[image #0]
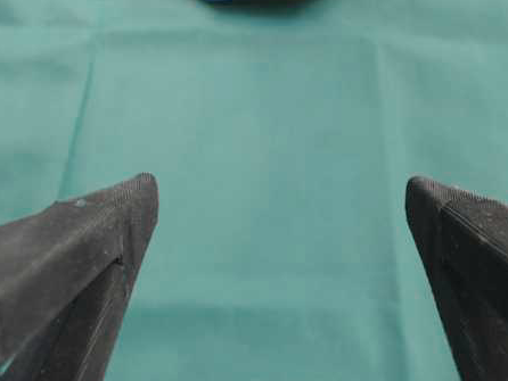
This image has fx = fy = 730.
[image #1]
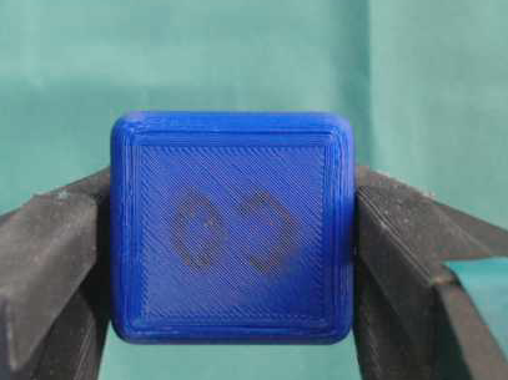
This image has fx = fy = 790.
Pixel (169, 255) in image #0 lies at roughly 49.0 cm from the camera.
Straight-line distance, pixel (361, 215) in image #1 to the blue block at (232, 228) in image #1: 2.3 cm.
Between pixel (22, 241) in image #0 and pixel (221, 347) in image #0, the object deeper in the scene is pixel (221, 347) in image #0.
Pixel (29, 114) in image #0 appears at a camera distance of 56.2 cm.
